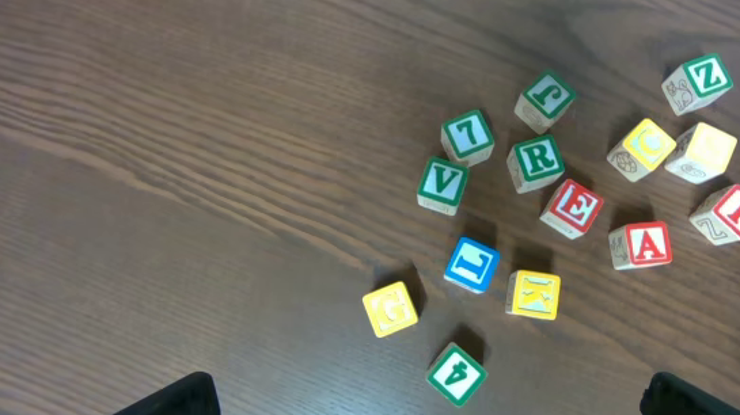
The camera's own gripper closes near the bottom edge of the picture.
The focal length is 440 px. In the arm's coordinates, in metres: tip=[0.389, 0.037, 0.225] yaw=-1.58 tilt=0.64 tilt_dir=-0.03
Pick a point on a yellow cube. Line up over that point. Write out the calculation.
Yellow cube: at (391, 312)
Going straight down, the gripper lands at: (419, 346)
Gap right in the picture ~ -0.018 m
Gap up in the picture ~ 0.024 m
Picture right, in the arm's axes = (cos(yaw), sin(yaw)) = (cos(-1.58), sin(-1.58)) = (-0.009, -1.000)
Picture up, in the arm's axes = (-sin(yaw), cos(yaw)) = (1.000, -0.009)
Move = gap right * picture right + gap up * picture up = -0.018 * (-0.009, -1.000) + 0.024 * (1.000, -0.009) = (0.024, 0.018) m
New position = tip + move = (0.389, 0.037) + (0.024, 0.018) = (0.413, 0.055) m
Distance to move = sqrt(0.024**2 + 0.018**2) = 0.030 m
Lined up before the move (within 0.02 m)? 0.030 >= 0.02, so no
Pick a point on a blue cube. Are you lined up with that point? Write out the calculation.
Blue cube: at (470, 270)
Going straight down, the gripper lands at: (419, 346)
Gap right in the picture ~ 0.035 m
Gap up in the picture ~ 0.052 m
Picture right, in the arm's axes = (cos(yaw), sin(yaw)) = (cos(-1.58), sin(-1.58)) = (-0.009, -1.000)
Picture up, in the arm's axes = (-sin(yaw), cos(yaw)) = (1.000, -0.009)
Move = gap right * picture right + gap up * picture up = 0.035 * (-0.009, -1.000) + 0.052 * (1.000, -0.009) = (0.052, -0.035) m
New position = tip + move = (0.389, 0.037) + (0.052, -0.035) = (0.441, 0.002) m
Distance to move = sqrt(0.052**2 + (-0.035)**2) = 0.063 m
Lined up (within 0.02 m)? 0.063 >= 0.02, so no
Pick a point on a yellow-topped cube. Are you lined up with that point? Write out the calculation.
Yellow-topped cube: at (699, 159)
Going straight down, the gripper lands at: (419, 346)
Gap right in the picture ~ 0.199 m
Gap up in the picture ~ 0.134 m
Picture right, in the arm's axes = (cos(yaw), sin(yaw)) = (cos(-1.58), sin(-1.58)) = (-0.009, -1.000)
Picture up, in the arm's axes = (-sin(yaw), cos(yaw)) = (1.000, -0.009)
Move = gap right * picture right + gap up * picture up = 0.199 * (-0.009, -1.000) + 0.134 * (1.000, -0.009) = (0.132, -0.200) m
New position = tip + move = (0.389, 0.037) + (0.132, -0.200) = (0.521, -0.163) m
Distance to move = sqrt(0.132**2 + (-0.200)**2) = 0.240 m
Lined up (within 0.02 m)? 0.240 >= 0.02, so no
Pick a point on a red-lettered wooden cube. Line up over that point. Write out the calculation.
Red-lettered wooden cube: at (576, 204)
Going straight down, the gripper lands at: (419, 346)
Gap right in the picture ~ 0.109 m
Gap up in the picture ~ 0.100 m
Picture right, in the arm's axes = (cos(yaw), sin(yaw)) = (cos(-1.58), sin(-1.58)) = (-0.009, -1.000)
Picture up, in the arm's axes = (-sin(yaw), cos(yaw)) = (1.000, -0.009)
Move = gap right * picture right + gap up * picture up = 0.109 * (-0.009, -1.000) + 0.100 * (1.000, -0.009) = (0.099, -0.110) m
New position = tip + move = (0.389, 0.037) + (0.099, -0.110) = (0.488, -0.073) m
Distance to move = sqrt(0.099**2 + (-0.110)**2) = 0.148 m
Lined up before the move (within 0.02 m)? 0.148 >= 0.02, so no
